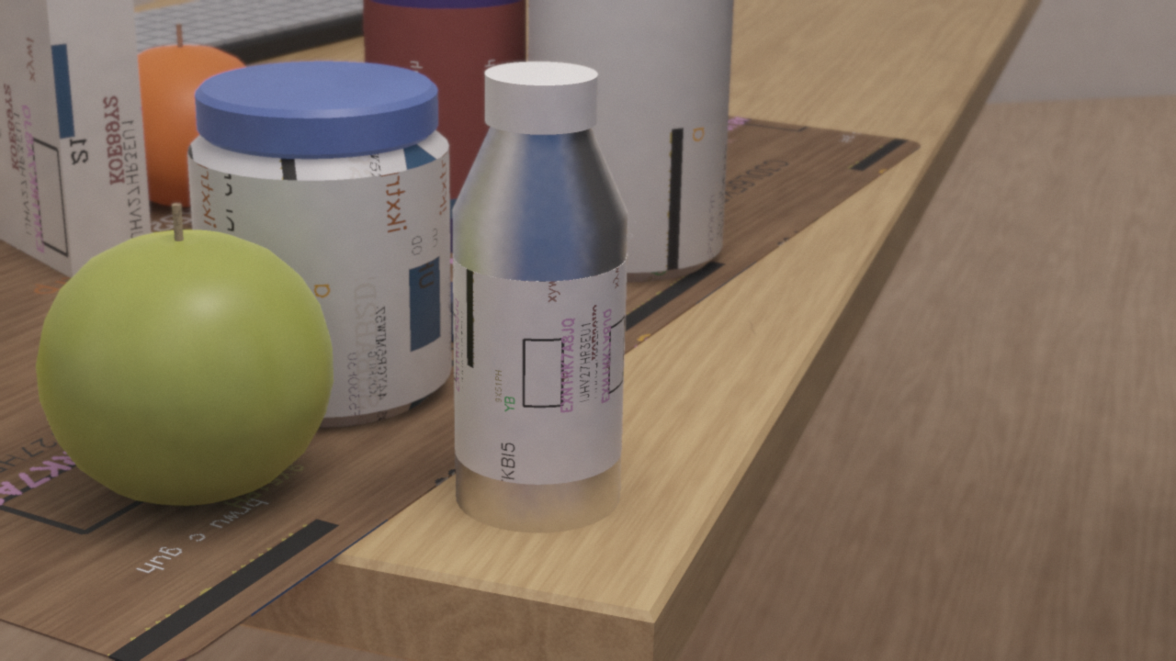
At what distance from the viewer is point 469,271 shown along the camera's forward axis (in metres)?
0.451

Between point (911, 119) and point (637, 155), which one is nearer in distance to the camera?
point (637, 155)

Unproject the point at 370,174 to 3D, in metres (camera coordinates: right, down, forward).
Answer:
(-0.065, -0.047, 0.503)

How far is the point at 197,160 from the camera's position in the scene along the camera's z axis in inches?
20.27

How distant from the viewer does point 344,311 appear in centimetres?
51.4

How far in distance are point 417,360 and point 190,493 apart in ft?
0.331

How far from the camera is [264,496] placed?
0.486m

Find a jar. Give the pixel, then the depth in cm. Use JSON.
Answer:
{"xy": [340, 212], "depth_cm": 50.2}

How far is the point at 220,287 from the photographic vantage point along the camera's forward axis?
1.469ft

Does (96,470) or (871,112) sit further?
(871,112)

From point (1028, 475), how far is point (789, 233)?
1.576 meters

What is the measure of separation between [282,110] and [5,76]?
222 mm

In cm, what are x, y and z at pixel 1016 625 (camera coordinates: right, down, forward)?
(47.1, 32.5, 185.1)

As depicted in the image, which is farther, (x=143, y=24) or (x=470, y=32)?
(x=143, y=24)

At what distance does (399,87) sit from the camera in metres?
0.526

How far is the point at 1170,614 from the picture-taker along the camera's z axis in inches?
73.98

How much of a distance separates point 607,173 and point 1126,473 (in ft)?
6.306

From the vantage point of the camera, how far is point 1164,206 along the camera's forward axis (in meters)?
3.431
